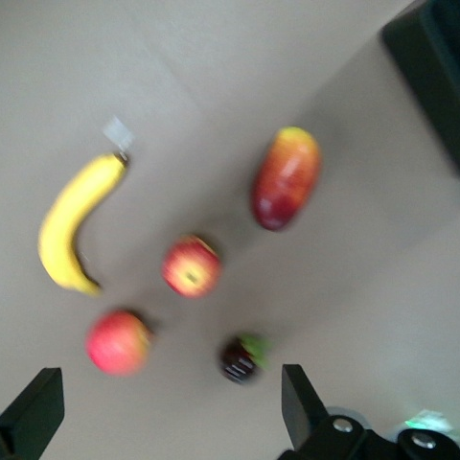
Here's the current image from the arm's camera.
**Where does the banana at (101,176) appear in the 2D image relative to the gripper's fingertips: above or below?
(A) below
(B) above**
(B)

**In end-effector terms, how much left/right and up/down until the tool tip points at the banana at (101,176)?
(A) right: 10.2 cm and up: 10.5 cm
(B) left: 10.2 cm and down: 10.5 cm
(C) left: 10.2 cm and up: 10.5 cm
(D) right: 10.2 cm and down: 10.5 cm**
(C)

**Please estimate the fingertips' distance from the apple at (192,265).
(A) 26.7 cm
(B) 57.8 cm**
(A)

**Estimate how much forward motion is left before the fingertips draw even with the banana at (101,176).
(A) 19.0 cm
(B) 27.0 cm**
(B)

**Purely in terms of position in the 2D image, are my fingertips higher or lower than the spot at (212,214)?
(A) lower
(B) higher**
(A)

